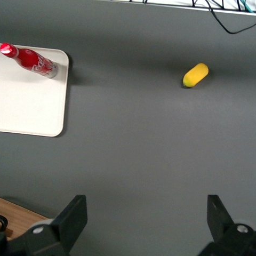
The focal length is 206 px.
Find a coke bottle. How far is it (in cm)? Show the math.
Location: (30, 58)
Edges: (24, 68), (33, 50)
Apparent size = √((33 − 24)² + (68 − 50)²) = 20 px
Real size ≈ 5.1 cm
Depth = focal length × real size ÷ apparent size = 206 × 5.1 ÷ 20 = 52.5 cm
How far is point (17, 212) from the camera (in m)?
0.611
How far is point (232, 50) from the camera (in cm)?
64.0
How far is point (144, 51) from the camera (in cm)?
63.5
